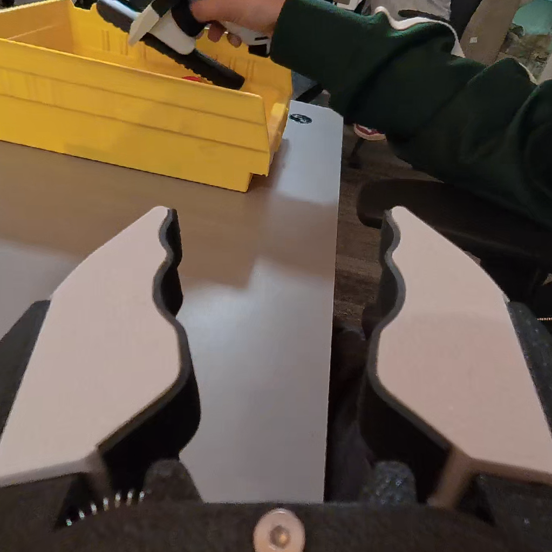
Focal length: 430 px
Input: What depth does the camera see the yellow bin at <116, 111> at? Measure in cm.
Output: about 38.4 cm
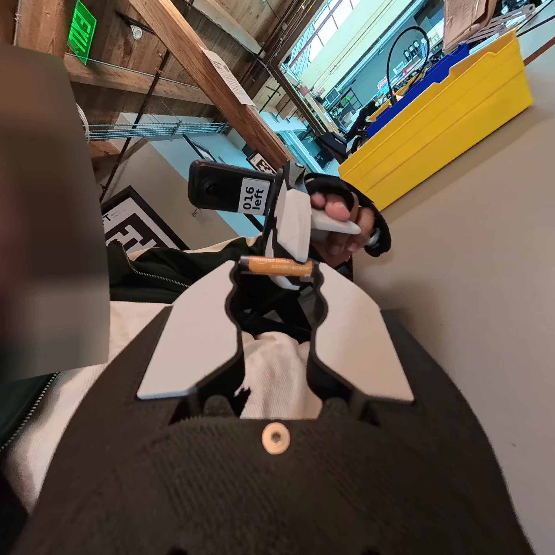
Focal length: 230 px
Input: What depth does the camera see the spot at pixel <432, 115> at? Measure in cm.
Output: about 36.1 cm
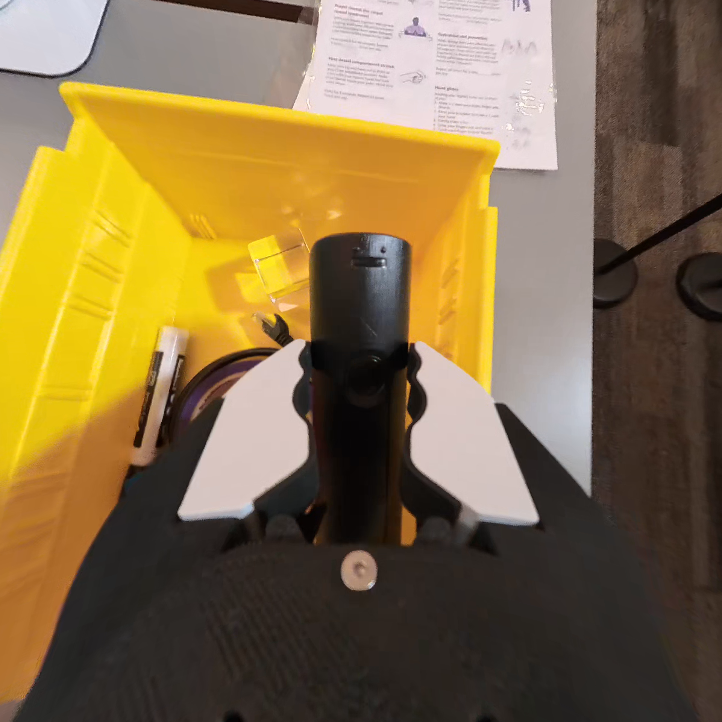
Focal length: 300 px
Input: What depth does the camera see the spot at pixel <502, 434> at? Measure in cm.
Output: about 8.3 cm
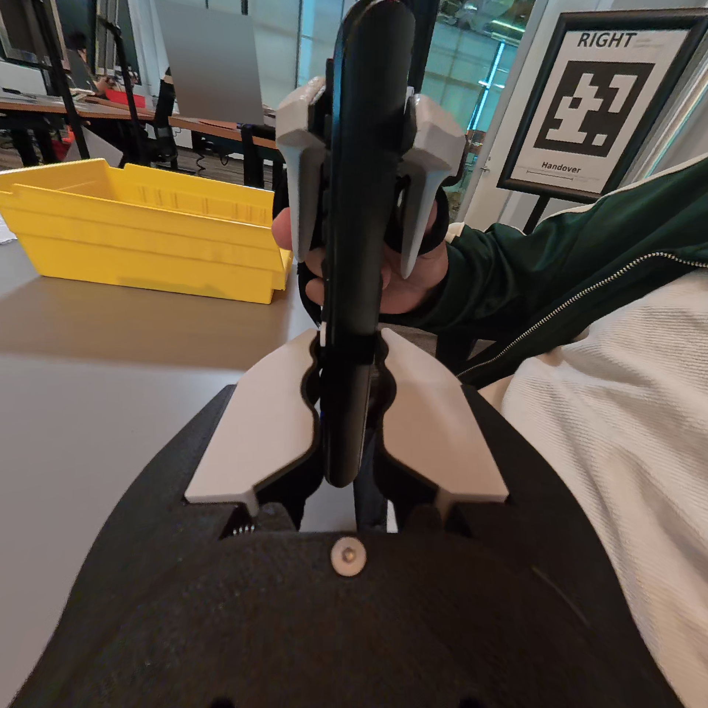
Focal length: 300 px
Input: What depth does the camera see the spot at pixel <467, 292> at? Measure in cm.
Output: about 35.0 cm
